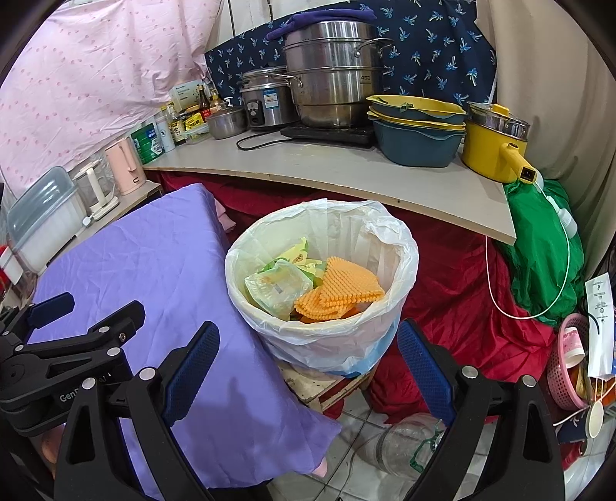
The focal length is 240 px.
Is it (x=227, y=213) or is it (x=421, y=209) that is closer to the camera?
(x=421, y=209)

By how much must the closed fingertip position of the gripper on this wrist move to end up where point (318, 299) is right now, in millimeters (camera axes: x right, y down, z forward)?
(9, 10, 146)

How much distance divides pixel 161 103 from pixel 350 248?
130.8cm

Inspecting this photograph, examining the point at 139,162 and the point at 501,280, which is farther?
the point at 139,162

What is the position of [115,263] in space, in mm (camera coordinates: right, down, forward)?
(-423, 8, 392)

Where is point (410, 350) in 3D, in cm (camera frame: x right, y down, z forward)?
(4.5, 4.0, 9.4)

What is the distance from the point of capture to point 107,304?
306mm

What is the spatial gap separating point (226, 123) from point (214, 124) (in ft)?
0.197

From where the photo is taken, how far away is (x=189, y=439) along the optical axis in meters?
0.169

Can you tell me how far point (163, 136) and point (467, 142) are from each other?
1236 mm

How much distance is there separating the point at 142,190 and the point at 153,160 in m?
0.245

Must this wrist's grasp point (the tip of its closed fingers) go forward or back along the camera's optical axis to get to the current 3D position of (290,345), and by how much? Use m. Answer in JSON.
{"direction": "forward", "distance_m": 0.121}

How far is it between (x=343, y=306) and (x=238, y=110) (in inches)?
36.03

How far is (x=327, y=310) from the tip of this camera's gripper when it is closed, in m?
0.122

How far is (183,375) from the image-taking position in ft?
0.237

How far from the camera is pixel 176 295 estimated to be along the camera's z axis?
1.035 feet

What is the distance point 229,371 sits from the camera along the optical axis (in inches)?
9.12

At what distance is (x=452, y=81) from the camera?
1.582ft

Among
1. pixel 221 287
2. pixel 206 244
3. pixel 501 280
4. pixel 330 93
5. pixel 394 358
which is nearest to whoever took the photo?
pixel 221 287

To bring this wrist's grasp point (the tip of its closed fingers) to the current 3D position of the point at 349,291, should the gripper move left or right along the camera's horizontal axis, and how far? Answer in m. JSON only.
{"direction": "right", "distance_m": 0.041}

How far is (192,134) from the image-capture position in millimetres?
891

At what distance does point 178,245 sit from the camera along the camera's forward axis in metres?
0.407

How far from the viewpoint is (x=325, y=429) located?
0.823 ft

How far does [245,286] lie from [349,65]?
55.3 centimetres

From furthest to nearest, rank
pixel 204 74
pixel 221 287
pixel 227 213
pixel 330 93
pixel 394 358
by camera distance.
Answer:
pixel 204 74, pixel 227 213, pixel 394 358, pixel 330 93, pixel 221 287

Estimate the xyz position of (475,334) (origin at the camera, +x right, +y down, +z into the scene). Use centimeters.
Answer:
(44.3, 20.2, 50.2)

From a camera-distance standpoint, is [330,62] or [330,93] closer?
[330,62]
